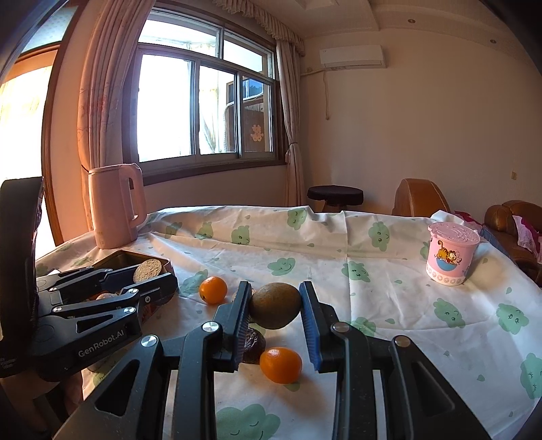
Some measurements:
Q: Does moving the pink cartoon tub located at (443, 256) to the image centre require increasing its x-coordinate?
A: no
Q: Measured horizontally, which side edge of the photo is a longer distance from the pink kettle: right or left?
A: right
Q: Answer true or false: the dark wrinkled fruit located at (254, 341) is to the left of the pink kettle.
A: false
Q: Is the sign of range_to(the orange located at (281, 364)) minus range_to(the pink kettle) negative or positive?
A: negative
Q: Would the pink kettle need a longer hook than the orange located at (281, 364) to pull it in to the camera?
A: yes
